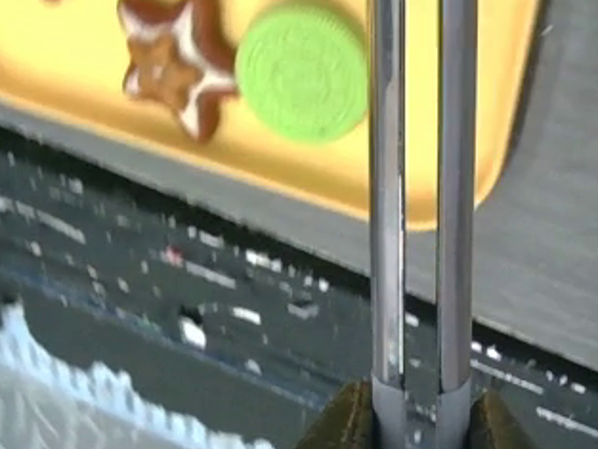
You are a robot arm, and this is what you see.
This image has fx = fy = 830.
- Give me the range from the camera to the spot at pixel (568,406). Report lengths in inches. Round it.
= 11
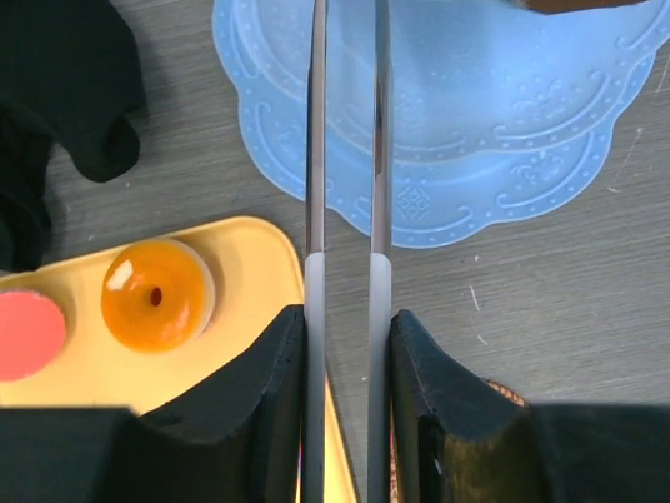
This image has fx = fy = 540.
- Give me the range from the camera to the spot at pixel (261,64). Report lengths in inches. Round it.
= 9
